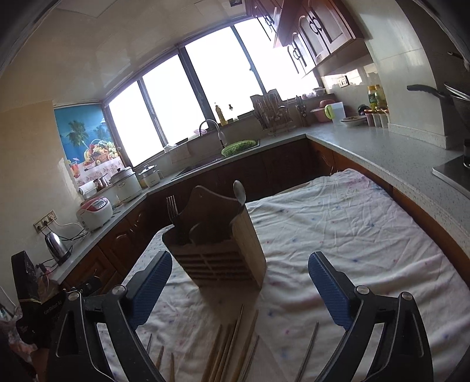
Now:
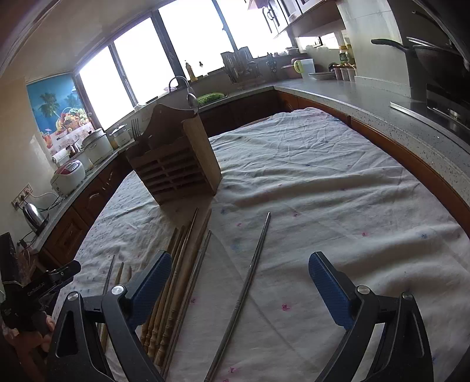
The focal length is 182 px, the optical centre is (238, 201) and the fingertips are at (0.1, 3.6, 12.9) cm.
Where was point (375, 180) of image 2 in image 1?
[417, 279]
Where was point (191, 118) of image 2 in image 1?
[238, 214]
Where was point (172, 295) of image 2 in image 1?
out of view
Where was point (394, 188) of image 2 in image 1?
[432, 286]
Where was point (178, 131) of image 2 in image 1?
[226, 233]
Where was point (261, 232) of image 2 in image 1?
[309, 343]
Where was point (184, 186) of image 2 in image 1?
[228, 280]
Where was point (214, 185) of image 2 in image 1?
[260, 281]
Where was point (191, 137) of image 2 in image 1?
[240, 240]
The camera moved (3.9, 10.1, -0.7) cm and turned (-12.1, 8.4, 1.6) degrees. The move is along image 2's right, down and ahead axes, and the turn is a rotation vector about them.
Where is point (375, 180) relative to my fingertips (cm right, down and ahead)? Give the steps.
In image 1: (417, 279)
Lens distortion: too large to triangulate
Depth by eye ≈ 21.0 cm
Right of the camera ≈ 20.1 cm
Down from the camera ≈ -3.1 cm
From the fingertips = (right, down, depth) - fingertips = (20.1, -3.1, 21.0) - (0.1, 3.6, 12.9) = (20.0, -6.7, 8.1) cm
If I closed now, would that point be between the fingertips? no
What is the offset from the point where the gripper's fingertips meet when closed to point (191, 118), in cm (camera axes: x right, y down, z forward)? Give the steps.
In image 1: (238, 214)
Lens distortion: too large to triangulate
Depth by eye ≈ 26.7 cm
Right of the camera ≈ -7.8 cm
Down from the camera ≈ -13.5 cm
From the fingertips = (right, down, depth) - fingertips = (-7.8, -13.5, 26.7) - (0.1, 3.6, 12.9) = (-7.9, -17.1, 13.8) cm
If I closed now, would that point be between the fingertips? no
